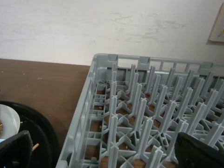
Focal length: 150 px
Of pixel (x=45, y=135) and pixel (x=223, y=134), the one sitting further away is pixel (x=223, y=134).
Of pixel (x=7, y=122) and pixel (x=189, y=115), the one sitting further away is pixel (x=189, y=115).
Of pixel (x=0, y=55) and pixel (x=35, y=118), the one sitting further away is pixel (x=0, y=55).
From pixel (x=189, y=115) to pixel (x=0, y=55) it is 733 mm.
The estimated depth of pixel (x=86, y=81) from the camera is 301 mm.
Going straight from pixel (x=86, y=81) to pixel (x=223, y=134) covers 317 mm.
